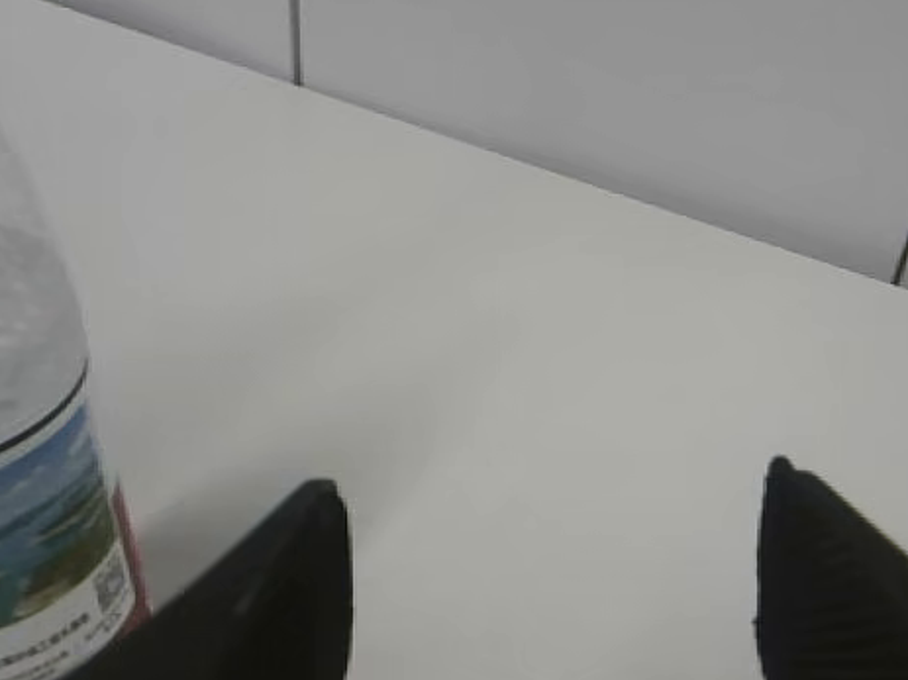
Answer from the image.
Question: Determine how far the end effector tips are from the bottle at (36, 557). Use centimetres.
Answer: 13.7 centimeters

